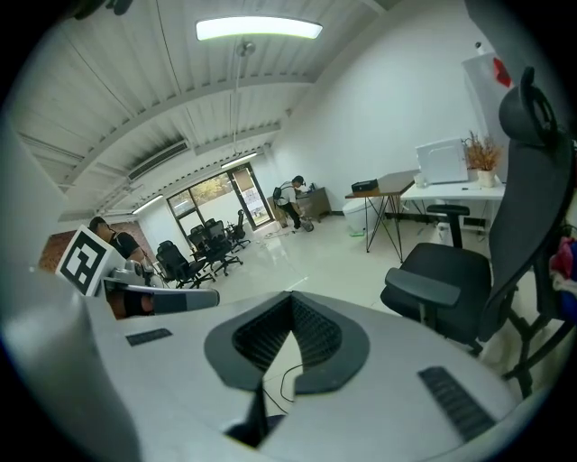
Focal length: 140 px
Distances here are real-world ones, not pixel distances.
### Give me the direct distance from the spot at pixel [252, 223] to the spot at pixel [231, 195].
approximately 1.36 m

### I'm checking: the spot at pixel [254, 268] further than 4 m from the camera?
no

### Along the optical axis, what's the offset from the spot at pixel [261, 136] to the spot at pixel [252, 223]?
approximately 1.54 m

### Tell me how far into the scene the spot at pixel [370, 141] sits, measured from the camera.
approximately 1.61 m

### What's the camera depth reading for the spot at pixel [231, 195]?
approximately 4.82 m

### The spot at pixel [308, 233] — depth?
approximately 2.85 m

### What's the camera's distance to the spot at pixel [250, 234]?
approximately 4.27 m

